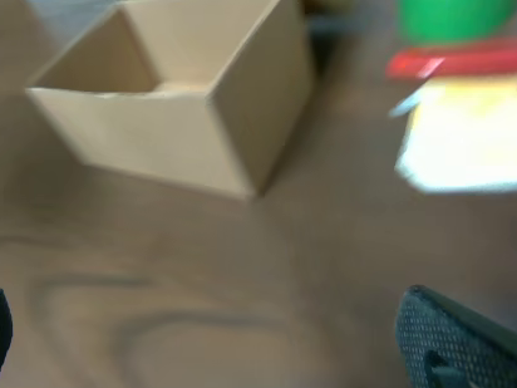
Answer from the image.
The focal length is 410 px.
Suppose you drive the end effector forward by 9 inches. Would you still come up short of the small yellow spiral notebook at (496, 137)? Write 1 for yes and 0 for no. 0
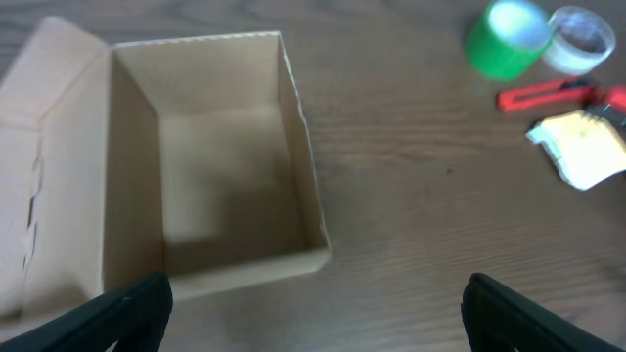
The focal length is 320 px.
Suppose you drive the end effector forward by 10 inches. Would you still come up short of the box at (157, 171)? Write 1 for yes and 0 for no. 0
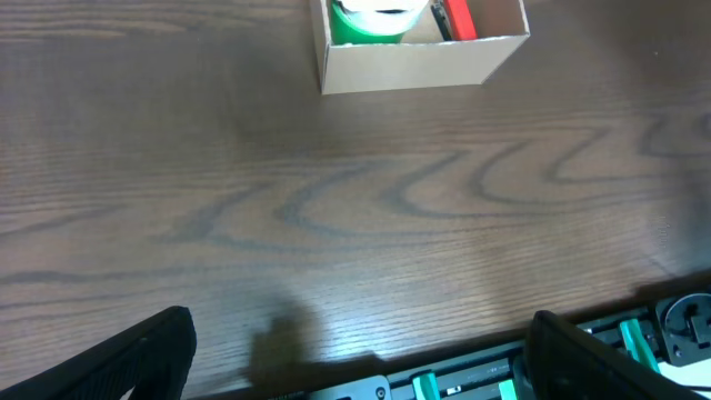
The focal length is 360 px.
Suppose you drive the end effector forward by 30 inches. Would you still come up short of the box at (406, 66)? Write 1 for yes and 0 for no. 0
